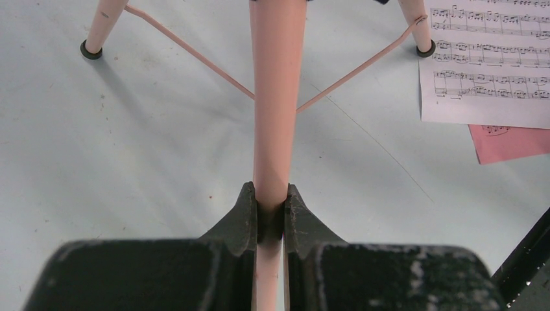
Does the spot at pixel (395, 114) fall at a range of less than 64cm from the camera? Yes
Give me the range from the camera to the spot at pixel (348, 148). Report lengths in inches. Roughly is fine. I'd estimate 12in.
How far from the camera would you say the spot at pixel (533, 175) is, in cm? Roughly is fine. Approximately 31cm.
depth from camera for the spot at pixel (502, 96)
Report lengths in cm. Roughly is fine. It's 33cm away.
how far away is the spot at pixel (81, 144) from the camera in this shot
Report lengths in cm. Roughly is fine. Roughly 30cm from the viewpoint.
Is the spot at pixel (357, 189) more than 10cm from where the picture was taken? Yes
